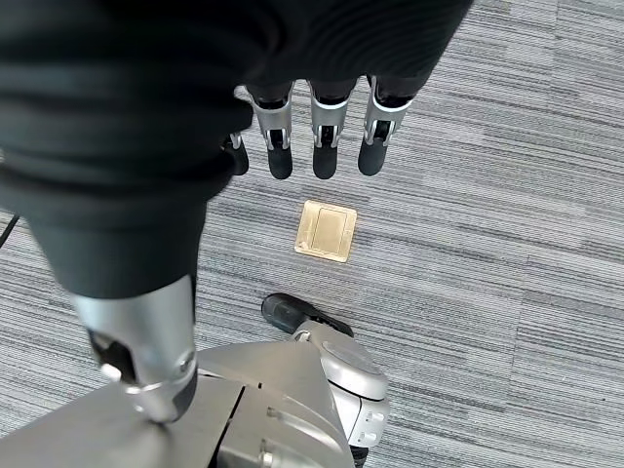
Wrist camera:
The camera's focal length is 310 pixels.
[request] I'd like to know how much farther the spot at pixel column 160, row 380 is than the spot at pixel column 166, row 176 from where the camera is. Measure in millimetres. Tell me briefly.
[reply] 23 mm, approximately.
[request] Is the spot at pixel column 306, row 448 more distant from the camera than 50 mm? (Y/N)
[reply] Y.
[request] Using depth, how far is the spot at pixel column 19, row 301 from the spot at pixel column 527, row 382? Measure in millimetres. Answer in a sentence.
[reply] That's roughly 999 mm.
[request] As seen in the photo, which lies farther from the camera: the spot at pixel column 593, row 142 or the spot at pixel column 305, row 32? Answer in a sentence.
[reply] It would be the spot at pixel column 593, row 142.
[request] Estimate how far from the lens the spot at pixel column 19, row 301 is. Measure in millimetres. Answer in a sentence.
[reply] I'd say 616 mm.
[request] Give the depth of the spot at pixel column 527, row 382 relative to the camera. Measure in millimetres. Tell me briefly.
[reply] Approximately 569 mm.
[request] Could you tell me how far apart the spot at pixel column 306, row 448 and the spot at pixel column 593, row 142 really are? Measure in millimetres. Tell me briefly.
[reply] Looks like 787 mm.
